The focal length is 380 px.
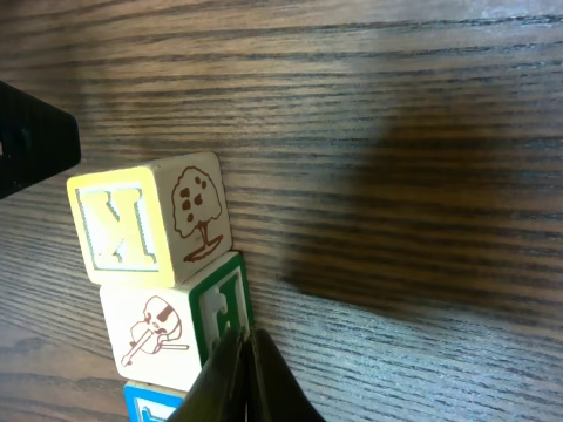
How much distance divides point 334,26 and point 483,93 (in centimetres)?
3.6

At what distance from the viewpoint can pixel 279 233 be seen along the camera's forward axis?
10.9 centimetres

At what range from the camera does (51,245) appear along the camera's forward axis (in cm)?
14.7

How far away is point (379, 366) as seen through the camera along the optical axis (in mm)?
109

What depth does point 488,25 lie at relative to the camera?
81mm

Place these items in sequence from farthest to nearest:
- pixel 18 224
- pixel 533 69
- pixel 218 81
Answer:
pixel 18 224 → pixel 218 81 → pixel 533 69

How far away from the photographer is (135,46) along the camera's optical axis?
0.111m

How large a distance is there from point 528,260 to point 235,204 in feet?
0.240

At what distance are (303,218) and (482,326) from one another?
1.99 inches

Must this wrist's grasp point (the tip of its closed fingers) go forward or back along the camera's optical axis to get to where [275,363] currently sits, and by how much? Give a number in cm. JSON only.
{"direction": "back", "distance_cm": 2.2}

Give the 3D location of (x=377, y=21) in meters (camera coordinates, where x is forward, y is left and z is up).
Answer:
(0.088, -0.021, 0.043)

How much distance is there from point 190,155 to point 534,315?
90mm

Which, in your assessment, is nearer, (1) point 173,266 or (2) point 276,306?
(1) point 173,266

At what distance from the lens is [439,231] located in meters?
0.095

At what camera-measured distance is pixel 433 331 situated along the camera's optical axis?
0.101 meters

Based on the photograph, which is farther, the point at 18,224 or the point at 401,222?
the point at 18,224

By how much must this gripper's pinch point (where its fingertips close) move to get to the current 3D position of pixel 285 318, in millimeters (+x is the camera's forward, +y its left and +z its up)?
(21, -11, 2)

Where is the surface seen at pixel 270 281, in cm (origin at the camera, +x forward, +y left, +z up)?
(11.4, 0.4, -2.1)

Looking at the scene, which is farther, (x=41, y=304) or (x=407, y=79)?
(x=41, y=304)

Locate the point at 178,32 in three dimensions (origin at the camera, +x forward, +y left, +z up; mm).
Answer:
(105, 29, 51)

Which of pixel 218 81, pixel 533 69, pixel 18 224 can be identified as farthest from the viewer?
pixel 18 224

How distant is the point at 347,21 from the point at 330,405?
0.351 ft

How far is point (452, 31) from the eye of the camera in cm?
8.4

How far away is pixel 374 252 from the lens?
0.101 m

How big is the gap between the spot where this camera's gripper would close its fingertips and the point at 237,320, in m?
0.016

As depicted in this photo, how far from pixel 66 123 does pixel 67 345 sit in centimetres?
10.6

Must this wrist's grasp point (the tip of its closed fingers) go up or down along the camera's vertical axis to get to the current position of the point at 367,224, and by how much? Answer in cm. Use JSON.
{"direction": "up", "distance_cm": 3.1}
